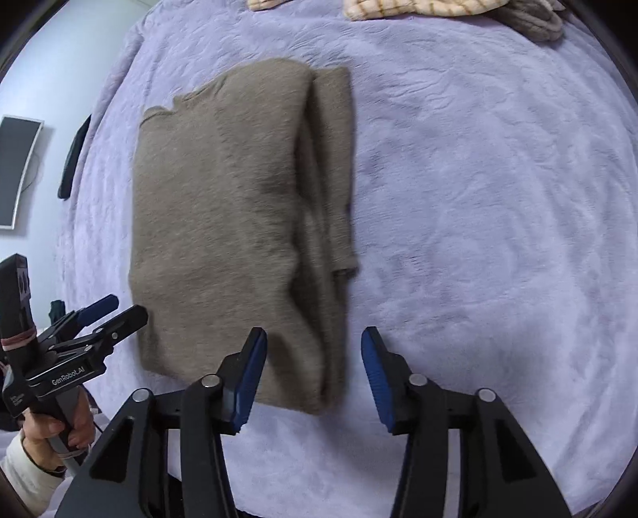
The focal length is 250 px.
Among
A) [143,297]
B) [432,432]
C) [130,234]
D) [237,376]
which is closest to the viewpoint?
[432,432]

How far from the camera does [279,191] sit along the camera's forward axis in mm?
129

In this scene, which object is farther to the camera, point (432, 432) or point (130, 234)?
point (130, 234)

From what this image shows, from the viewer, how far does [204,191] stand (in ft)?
0.53

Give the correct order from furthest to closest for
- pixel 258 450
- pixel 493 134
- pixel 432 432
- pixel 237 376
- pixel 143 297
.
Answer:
pixel 143 297, pixel 258 450, pixel 493 134, pixel 237 376, pixel 432 432

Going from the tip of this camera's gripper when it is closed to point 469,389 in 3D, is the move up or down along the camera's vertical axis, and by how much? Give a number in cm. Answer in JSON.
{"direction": "down", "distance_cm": 3.0}

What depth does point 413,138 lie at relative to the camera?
124 millimetres

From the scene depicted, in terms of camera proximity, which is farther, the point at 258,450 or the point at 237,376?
the point at 258,450

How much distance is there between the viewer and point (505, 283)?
10.2cm

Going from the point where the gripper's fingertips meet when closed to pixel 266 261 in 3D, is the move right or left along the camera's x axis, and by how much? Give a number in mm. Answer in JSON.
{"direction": "left", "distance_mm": 27}

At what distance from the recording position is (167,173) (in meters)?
0.18

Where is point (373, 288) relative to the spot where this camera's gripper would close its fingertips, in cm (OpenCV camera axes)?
(3.2, -2.7, 0.4)

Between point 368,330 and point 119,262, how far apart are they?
13.31 inches

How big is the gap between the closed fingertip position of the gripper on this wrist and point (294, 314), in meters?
0.02

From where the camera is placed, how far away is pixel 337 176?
13.5cm

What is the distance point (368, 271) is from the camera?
0.13 m

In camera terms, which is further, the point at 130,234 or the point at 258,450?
the point at 130,234

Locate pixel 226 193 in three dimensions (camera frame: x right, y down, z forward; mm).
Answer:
(-59, -52, 152)

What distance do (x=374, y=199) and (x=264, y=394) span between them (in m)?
0.13

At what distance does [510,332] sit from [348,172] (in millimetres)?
131

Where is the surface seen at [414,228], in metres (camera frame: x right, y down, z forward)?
(0.055, -0.023, 0.125)

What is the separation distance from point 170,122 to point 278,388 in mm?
268

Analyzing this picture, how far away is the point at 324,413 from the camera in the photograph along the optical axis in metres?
0.14

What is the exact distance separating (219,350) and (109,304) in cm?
19.6

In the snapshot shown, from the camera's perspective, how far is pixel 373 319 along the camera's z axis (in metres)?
0.13

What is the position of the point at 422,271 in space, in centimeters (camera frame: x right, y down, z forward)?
(5.8, 0.1, 12.2)

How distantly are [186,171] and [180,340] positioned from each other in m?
0.14
